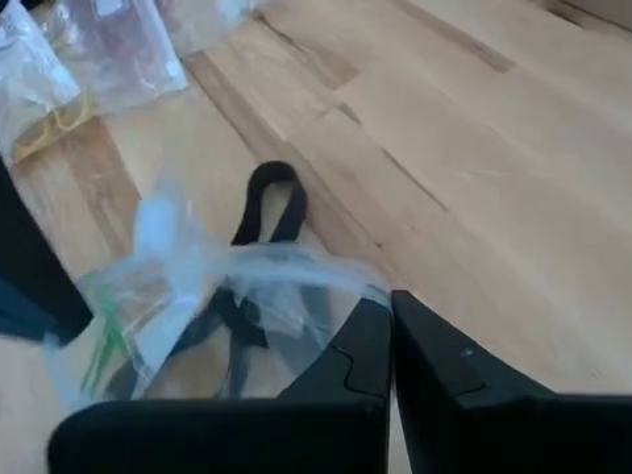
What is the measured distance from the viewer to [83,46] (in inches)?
13.47

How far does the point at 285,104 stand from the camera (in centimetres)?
27.0

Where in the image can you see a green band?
(104, 345)

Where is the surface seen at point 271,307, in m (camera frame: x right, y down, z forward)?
(-0.018, 0.030, 0.183)

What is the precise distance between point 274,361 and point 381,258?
0.218 ft

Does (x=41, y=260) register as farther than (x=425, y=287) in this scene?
No

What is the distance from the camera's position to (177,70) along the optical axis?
0.312m

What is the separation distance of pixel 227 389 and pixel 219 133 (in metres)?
0.157

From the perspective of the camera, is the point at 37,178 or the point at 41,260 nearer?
the point at 41,260

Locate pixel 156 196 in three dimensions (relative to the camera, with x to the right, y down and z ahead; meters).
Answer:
(-0.095, -0.024, 0.262)

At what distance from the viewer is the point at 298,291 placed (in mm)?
179

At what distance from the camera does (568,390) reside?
0.494 ft

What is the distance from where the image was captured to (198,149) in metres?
0.272

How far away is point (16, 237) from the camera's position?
10.4 cm

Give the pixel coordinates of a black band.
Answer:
(240, 323)

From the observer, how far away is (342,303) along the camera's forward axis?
177 mm

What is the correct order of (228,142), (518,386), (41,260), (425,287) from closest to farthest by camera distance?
1. (518,386)
2. (41,260)
3. (425,287)
4. (228,142)

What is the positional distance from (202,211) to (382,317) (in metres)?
0.180

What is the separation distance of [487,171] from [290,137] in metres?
0.115
